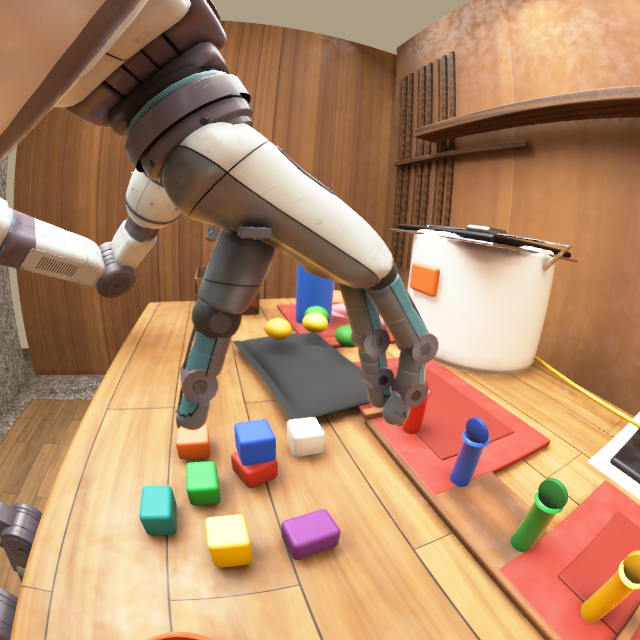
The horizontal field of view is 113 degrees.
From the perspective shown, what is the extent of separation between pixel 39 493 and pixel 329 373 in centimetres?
137.9

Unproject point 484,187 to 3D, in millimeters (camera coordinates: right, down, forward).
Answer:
(774, -623, 1304)

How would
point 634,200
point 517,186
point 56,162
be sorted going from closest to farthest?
point 634,200 → point 517,186 → point 56,162

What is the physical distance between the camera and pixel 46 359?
67.56 inches

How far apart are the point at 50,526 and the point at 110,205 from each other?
1.960 meters

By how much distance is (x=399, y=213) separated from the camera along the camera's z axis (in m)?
1.994

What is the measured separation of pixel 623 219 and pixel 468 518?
108.0cm

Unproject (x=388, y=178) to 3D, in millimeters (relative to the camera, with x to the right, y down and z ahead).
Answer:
(496, -1024, 2162)

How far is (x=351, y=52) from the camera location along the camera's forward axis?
5.790 feet

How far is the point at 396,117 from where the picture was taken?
190.9cm

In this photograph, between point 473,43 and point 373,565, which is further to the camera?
point 473,43

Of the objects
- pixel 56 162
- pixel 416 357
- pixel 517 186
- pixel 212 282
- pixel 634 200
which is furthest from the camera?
pixel 56 162

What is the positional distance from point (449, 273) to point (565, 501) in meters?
0.548

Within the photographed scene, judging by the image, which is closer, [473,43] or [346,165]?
[473,43]

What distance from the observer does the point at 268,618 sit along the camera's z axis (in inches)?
7.36

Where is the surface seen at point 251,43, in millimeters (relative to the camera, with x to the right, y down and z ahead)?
(-450, -1816, 1554)

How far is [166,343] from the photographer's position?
2.396 ft

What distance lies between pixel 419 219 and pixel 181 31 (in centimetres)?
190.6

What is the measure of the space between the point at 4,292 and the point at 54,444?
1.044 meters

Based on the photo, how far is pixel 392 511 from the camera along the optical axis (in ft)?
1.041

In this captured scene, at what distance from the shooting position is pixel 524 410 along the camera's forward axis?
523mm

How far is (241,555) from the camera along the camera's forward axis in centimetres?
23.0

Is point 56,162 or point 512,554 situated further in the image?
point 56,162
